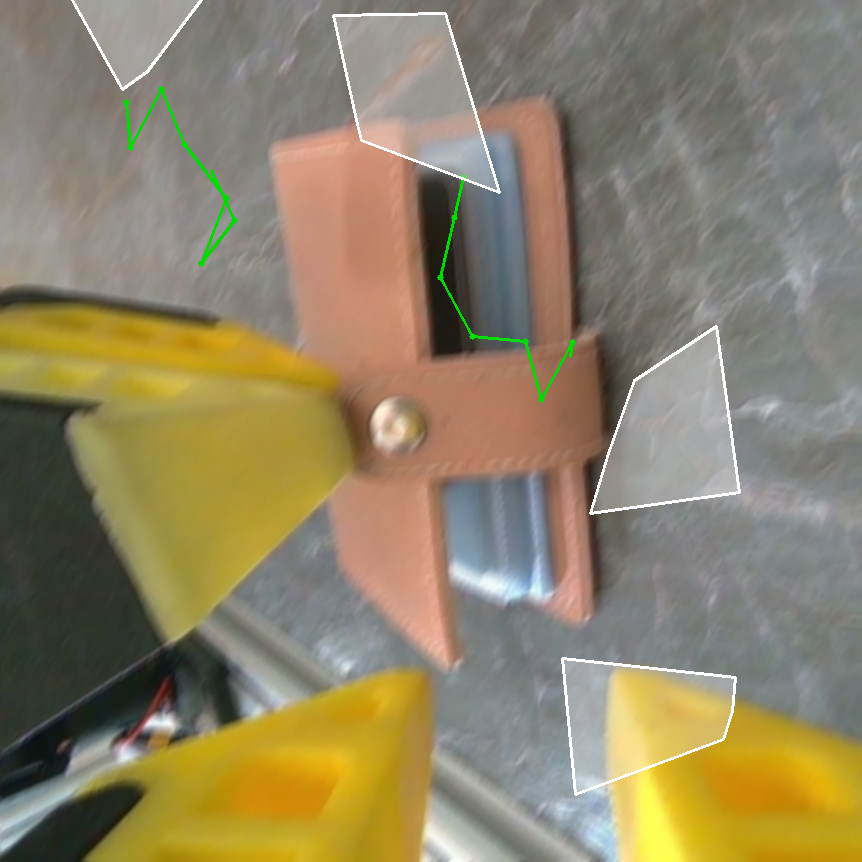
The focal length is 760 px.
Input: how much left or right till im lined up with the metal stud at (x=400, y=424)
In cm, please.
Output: 2.0 centimeters left
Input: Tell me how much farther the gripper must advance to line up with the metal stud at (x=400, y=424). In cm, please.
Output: about 4.7 centimeters
